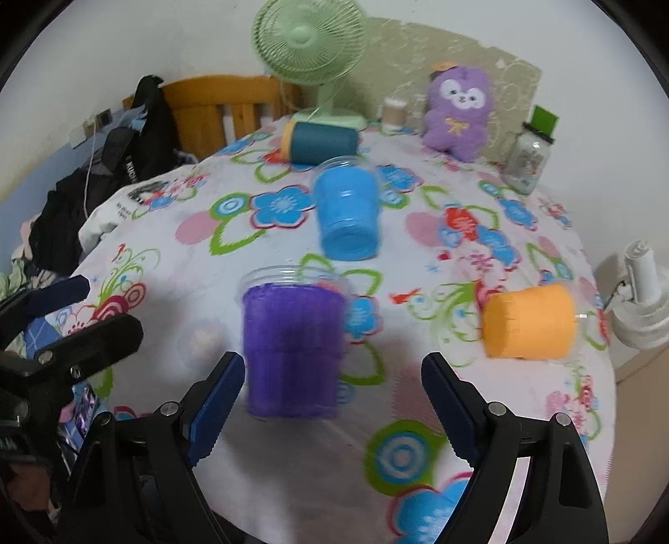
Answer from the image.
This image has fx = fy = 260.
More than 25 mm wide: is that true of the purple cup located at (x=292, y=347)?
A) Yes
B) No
A
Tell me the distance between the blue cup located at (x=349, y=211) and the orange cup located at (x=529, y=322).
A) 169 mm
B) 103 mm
A
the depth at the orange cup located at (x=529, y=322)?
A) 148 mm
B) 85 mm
A
